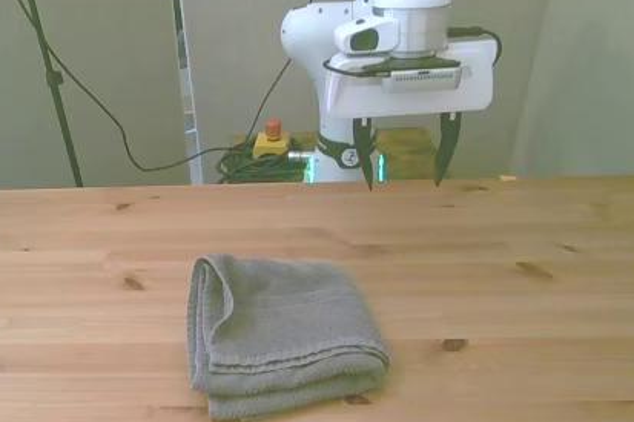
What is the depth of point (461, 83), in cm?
70.9
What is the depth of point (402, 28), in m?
0.66
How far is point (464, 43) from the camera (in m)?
0.70
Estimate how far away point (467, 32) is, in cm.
69.6
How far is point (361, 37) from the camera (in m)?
0.67
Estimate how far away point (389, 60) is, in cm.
69.7
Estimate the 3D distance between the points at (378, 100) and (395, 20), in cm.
9.4
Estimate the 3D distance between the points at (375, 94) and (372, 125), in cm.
4.0
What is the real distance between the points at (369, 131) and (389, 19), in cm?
13.5
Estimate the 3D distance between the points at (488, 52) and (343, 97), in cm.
17.1
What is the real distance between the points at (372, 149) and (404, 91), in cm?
8.0
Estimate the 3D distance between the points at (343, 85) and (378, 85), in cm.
4.1
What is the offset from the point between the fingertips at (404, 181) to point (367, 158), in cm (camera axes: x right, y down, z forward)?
-5.2, -2.7, -2.6
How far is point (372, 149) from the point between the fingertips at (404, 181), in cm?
6.8
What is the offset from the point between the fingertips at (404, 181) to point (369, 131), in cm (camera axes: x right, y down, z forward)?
-5.3, -5.8, -4.2
